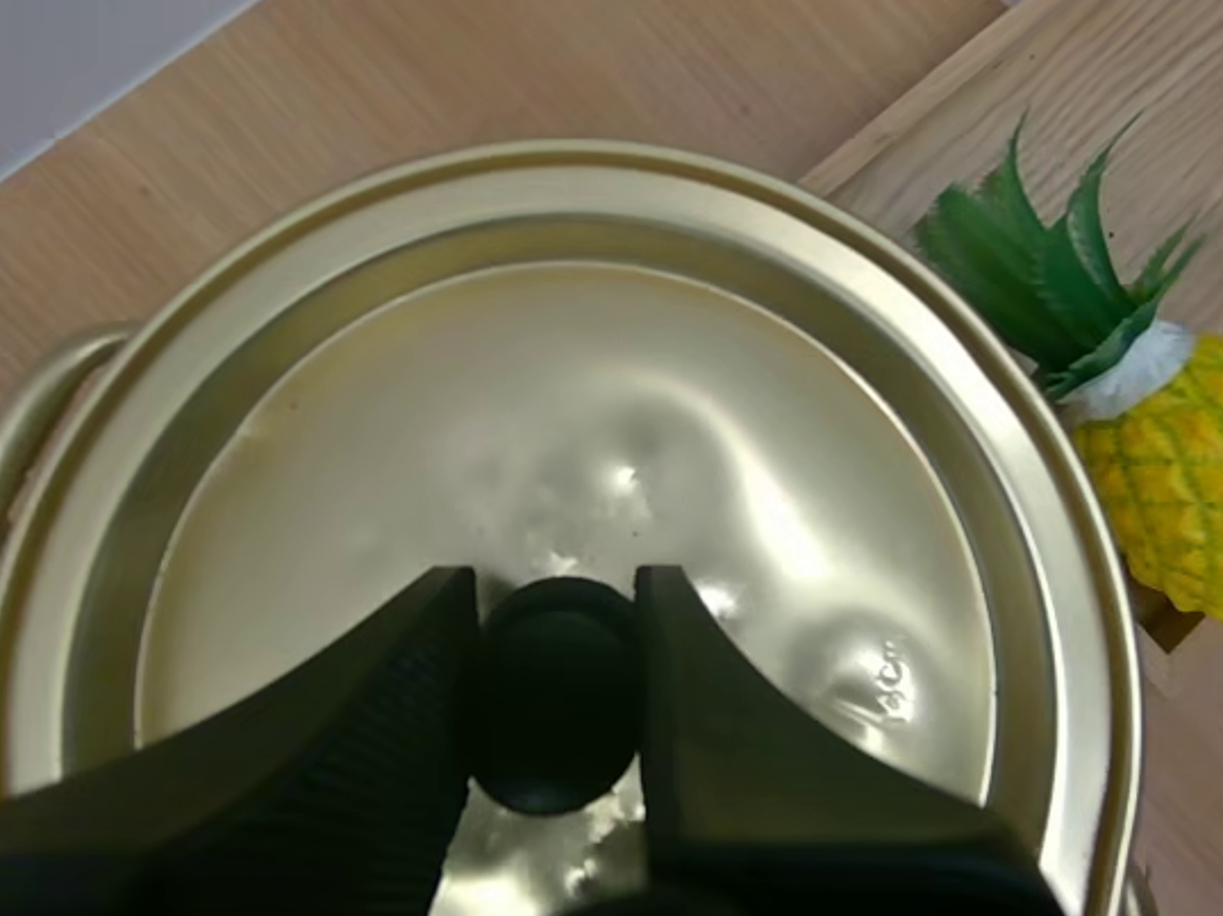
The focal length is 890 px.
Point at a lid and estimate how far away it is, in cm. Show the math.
Location: (528, 360)
Opposite edges: (60, 443), (1116, 570)
Span in the image = √((1116 - 60)² + (570 - 443)²) = 1064 px
Physical span ≈ 16.2 cm
Depth = focal length · physical span / span in the image = 890 · 16.2 / 1064 = 13.6 cm
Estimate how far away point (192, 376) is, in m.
0.138
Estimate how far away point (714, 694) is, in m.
0.084
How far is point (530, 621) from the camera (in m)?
0.117
